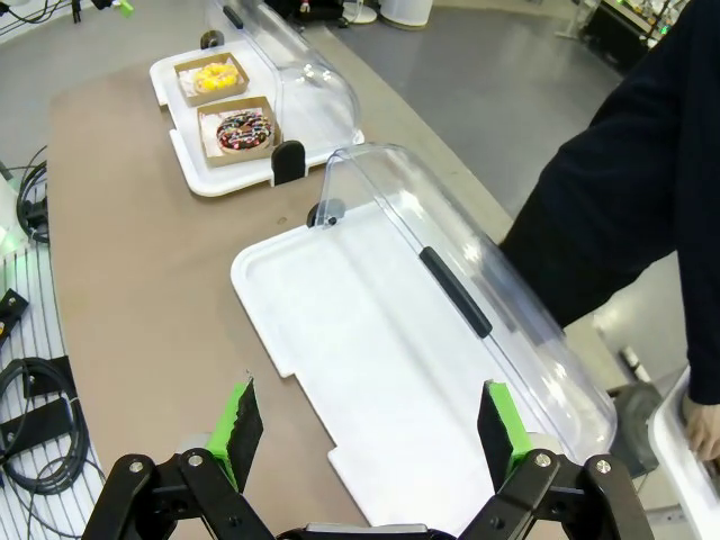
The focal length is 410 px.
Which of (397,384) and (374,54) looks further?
(374,54)

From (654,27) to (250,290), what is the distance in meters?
4.620

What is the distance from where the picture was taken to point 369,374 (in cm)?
49.2

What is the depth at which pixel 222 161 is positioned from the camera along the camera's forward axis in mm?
600

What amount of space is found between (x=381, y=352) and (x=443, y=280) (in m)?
0.194

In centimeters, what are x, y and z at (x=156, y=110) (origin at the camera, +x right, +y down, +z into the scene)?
(-39.7, -33.0, 67.7)

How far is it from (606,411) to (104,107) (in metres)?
0.967

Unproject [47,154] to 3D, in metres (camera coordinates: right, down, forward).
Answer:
(-0.599, -0.240, 0.588)

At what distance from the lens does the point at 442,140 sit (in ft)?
7.159

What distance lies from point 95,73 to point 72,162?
7.154 feet

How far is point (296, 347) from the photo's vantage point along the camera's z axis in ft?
1.620

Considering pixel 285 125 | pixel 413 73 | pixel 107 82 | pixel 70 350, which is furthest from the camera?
pixel 413 73

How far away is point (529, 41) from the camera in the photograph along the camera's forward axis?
3.346m

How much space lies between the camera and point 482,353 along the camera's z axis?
1.742 ft

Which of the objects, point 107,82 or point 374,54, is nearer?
point 107,82

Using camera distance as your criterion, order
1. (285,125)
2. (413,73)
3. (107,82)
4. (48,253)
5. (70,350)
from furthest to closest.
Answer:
1. (413,73)
2. (107,82)
3. (48,253)
4. (285,125)
5. (70,350)

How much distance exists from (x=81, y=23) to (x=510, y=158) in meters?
3.597

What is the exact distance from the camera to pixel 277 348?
0.469 meters

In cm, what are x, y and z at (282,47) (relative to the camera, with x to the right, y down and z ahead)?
(-11.2, -33.7, 51.7)

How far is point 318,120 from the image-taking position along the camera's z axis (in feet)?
1.950

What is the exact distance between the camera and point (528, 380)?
0.320 metres

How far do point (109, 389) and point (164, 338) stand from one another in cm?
10.1

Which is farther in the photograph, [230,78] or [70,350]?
[230,78]
